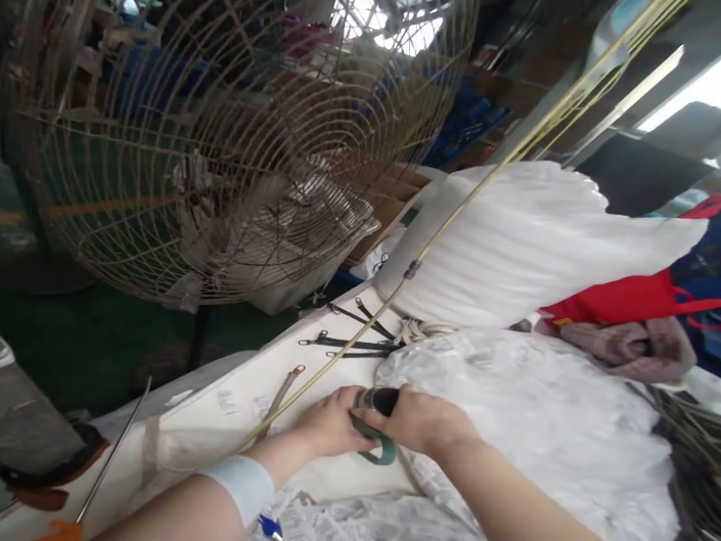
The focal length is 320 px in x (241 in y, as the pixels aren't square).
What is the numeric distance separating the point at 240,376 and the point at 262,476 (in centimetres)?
25.3

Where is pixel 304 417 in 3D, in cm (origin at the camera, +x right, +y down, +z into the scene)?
(-7.4, 26.7, 40.1)

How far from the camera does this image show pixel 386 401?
414mm

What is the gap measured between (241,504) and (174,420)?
0.221m

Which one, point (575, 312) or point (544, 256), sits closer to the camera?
point (544, 256)

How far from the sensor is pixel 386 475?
0.464m

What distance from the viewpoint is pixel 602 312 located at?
0.830m

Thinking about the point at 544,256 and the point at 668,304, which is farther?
the point at 668,304

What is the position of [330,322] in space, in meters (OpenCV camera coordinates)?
(-0.070, 0.152, 0.696)

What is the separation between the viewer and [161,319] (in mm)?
1135

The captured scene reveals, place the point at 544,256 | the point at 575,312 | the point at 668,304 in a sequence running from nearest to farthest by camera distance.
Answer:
1. the point at 544,256
2. the point at 668,304
3. the point at 575,312

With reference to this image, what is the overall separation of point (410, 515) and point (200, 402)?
34.7 centimetres

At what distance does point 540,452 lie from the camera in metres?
0.495

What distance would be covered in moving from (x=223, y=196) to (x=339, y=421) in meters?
0.498

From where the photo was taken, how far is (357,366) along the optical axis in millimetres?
636

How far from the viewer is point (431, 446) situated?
0.312 meters

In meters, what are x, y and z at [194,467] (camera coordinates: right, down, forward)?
(-0.208, 0.336, 0.332)

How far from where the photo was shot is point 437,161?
3673 millimetres

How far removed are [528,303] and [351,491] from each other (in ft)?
1.739

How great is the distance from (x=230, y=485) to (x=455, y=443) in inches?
8.45

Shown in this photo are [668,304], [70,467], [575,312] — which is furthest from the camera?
[575,312]

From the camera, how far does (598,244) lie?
564 millimetres
